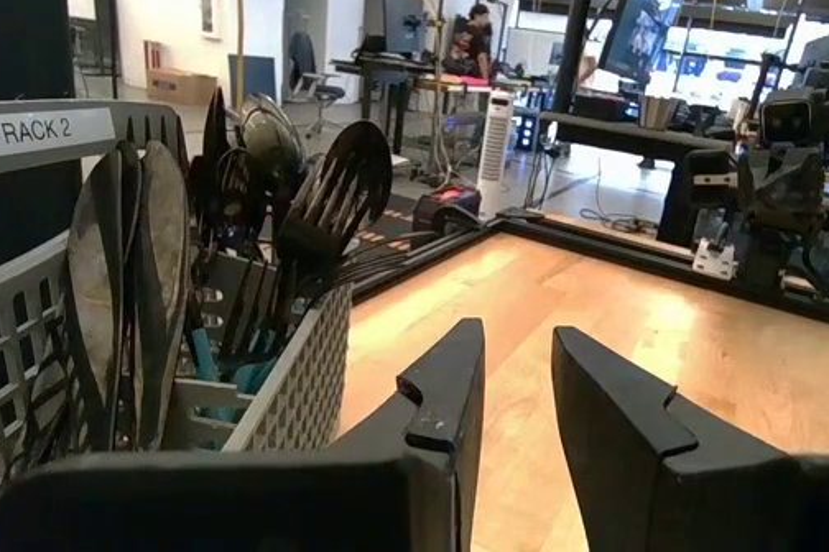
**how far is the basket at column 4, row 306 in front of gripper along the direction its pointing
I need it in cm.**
Approximately 5.6 cm.

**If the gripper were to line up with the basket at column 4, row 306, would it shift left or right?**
The answer is left.

